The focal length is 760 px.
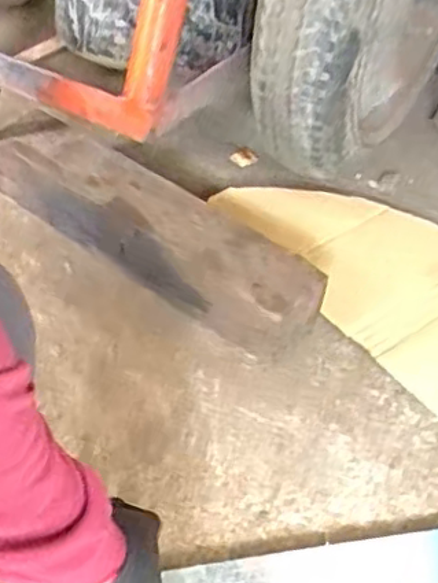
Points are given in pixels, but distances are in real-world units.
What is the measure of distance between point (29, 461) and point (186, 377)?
1.408 ft

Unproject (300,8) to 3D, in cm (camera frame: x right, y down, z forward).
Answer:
(7.4, -26.8, 76.0)

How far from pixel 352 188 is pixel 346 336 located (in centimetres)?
26.0

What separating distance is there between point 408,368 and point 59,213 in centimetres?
44.2

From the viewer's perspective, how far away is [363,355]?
0.832 m

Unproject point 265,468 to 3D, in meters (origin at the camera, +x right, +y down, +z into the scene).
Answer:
(0.043, 0.170, 0.731)

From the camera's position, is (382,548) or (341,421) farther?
(341,421)

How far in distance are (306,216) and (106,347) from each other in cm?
30.7

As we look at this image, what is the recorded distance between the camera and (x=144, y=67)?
753mm

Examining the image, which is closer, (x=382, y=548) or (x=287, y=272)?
(x=382, y=548)

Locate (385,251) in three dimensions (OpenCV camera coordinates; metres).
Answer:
(0.195, -0.045, 0.947)

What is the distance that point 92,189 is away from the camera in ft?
2.845

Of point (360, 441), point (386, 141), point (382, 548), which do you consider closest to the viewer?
point (382, 548)

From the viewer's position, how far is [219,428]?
0.752m

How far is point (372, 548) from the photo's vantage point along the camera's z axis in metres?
0.673

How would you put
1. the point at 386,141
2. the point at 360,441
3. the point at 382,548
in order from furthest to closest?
the point at 386,141 > the point at 360,441 > the point at 382,548

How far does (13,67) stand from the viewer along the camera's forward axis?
824 mm

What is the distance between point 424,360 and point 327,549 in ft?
0.874

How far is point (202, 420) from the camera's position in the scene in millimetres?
754

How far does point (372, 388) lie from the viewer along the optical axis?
0.810 metres

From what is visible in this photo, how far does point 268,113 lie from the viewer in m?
0.856

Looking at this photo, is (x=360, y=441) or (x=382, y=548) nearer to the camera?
(x=382, y=548)

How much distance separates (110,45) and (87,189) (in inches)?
6.25
